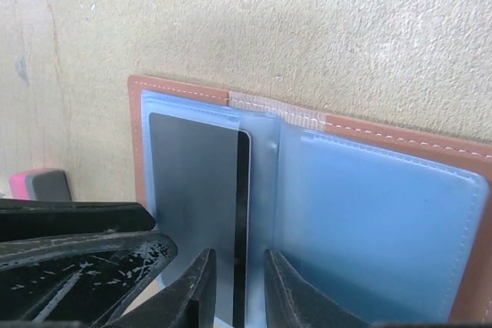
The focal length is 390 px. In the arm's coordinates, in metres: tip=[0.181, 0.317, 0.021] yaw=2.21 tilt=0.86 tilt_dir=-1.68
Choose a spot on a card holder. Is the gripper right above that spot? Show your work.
Card holder: pixel (366, 210)
Where the gripper would land: (242, 254)
Gap right in the picture ≈ 0.047 m
Gap up in the picture ≈ 0.028 m
Picture right, in the arm's axes = (cos(yaw), sin(yaw)) = (cos(2.21), sin(2.21)) = (-0.597, 0.803)
Picture up, in the arm's axes = (-sin(yaw), cos(yaw)) = (-0.803, -0.597)
Move = gap right * picture right + gap up * picture up = 0.047 * (-0.597, 0.803) + 0.028 * (-0.803, -0.597) = (-0.051, 0.021) m
New position = tip + move = (0.181, 0.317) + (-0.051, 0.021) = (0.130, 0.338) m
Length of the move = sqrt((-0.051)^2 + 0.021^2) = 0.055 m
Lined up (within 0.02 m)? 0.055 >= 0.02, so no
